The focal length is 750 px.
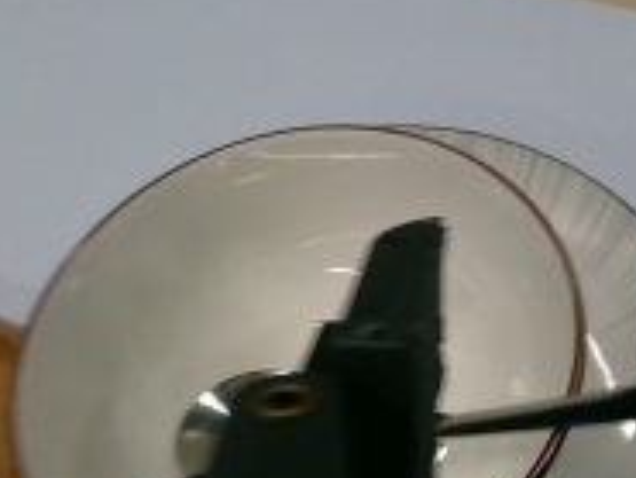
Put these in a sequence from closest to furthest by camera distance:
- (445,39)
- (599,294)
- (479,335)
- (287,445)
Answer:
(287,445) → (479,335) → (599,294) → (445,39)

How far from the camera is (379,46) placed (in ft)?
1.075

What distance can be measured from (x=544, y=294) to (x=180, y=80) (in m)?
0.213

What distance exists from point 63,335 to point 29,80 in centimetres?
20.3

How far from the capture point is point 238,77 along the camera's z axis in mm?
328

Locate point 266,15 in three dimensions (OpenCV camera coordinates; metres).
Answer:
(-0.022, -0.103, 0.353)

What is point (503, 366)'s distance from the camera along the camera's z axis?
0.579 feet

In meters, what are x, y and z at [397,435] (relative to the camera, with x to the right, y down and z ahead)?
(0.008, 0.019, 0.074)

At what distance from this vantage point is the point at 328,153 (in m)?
0.195

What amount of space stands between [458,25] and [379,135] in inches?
6.40

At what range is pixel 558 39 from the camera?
0.315 metres

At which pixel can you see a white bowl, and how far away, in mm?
(266, 311), 209 mm

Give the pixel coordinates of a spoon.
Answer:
(520, 414)

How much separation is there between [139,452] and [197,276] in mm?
44

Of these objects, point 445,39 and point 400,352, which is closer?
point 400,352

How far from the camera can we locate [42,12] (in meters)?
0.378

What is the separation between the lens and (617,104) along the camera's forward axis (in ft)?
0.933

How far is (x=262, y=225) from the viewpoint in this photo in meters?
0.201

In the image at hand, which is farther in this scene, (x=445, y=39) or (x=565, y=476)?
(x=445, y=39)
